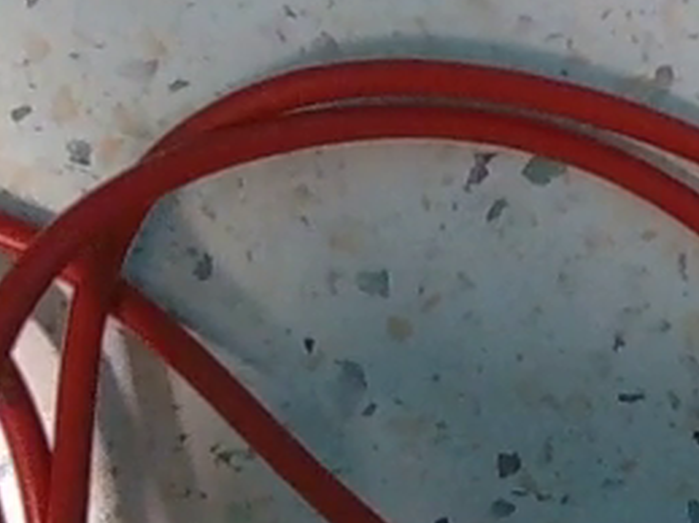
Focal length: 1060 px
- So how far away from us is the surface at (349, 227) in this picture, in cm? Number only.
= 9.9
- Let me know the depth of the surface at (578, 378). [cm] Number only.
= 9.9
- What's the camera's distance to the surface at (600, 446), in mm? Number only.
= 100
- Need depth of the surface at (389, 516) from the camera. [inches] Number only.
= 4.0
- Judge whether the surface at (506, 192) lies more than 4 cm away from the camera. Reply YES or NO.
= YES
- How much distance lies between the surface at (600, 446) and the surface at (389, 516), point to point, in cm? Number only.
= 2.1
